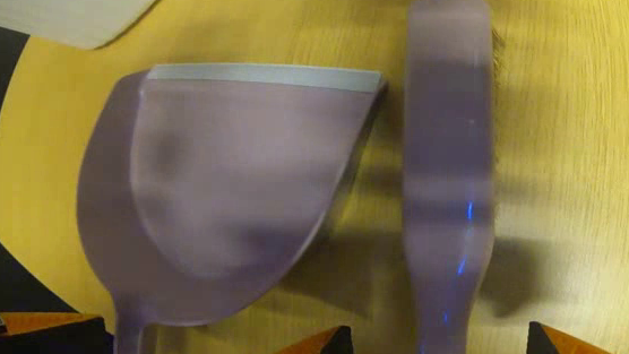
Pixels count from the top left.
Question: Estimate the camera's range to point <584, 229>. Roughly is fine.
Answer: ~137 millimeters.

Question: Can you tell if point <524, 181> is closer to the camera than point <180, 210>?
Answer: Yes.

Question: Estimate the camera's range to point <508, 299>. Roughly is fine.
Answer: ~150 millimeters.

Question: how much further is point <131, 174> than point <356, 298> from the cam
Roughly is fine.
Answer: ~78 millimeters.

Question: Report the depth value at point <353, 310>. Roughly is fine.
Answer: ~187 millimeters.

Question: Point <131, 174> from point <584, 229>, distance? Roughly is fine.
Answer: ~307 millimeters.

